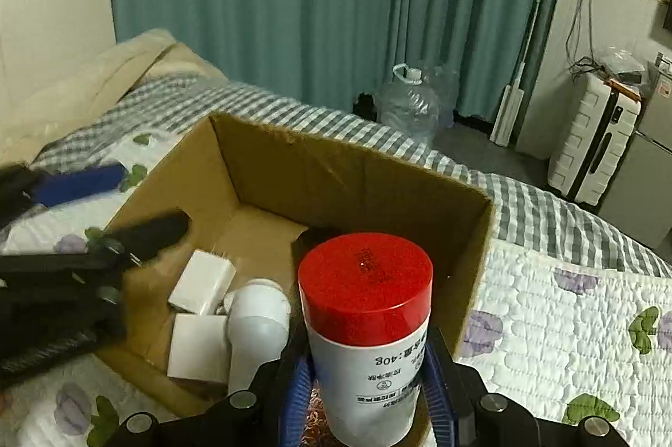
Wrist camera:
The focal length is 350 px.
The fridge at x=662, y=169 stays where it is. Does the white bottle at x=259, y=316 need to be moved left or right to reach it? right
When the cardboard box at x=249, y=185 is moved to the red cap at x=367, y=286, is the motion up or down in the image? down
For a robot that picked up the red cap at x=367, y=286, which way would it carry it to reach the fridge at x=662, y=169, left or right in the frame? right
In the image, to move the cardboard box at x=249, y=185 to the white bottle at x=259, y=316, is the direction down or up? down
Check this for me: is the red cap at x=367, y=286 wider than 7 centimetres? no
